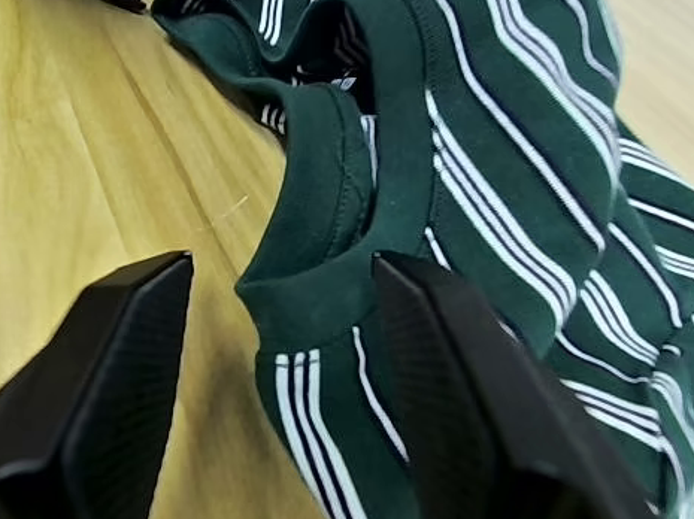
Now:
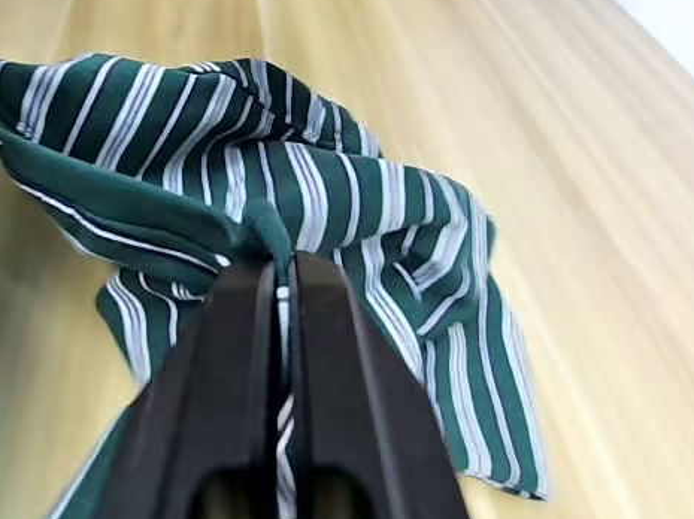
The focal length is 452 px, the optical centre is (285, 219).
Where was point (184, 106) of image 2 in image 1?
moved
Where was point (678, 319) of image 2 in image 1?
[673, 88]
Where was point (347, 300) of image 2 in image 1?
on the gripper
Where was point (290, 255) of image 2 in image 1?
on the gripper
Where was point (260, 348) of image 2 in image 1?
on the gripper
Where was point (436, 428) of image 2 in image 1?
on the gripper
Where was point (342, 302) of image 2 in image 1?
on the gripper
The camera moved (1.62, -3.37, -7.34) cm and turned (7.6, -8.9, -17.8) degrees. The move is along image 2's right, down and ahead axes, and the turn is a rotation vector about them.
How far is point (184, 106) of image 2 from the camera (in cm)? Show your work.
Same point in image 1: it moved, so can't triangulate
Depth ≈ 19.8 cm
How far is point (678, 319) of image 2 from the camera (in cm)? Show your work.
Same point in image 1: (673, 88)
Lens distortion: small
With the camera's turn undone = (673, 88) rotated by (-7.6, 8.9, 17.8) degrees = (825, 288)
Disparity in x = 825 - 678 = 147 px
Pixels from centre = 825 - 285 = 540 px
Depth = (focal length * move right - pixels from centre * move ahead) / disparity = (452 * 1.62 - 540 * (-7.34)) / 147 = (732.24 - (-3963.6)) / 147 = 4695.84 / 147 = 31.9 cm
